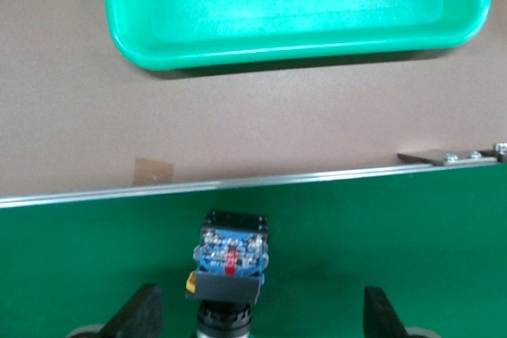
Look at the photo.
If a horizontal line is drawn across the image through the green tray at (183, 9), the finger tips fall below it.
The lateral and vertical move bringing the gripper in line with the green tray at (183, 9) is 0.063 m left and 0.164 m up.
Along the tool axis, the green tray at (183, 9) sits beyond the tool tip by 0.102 m.
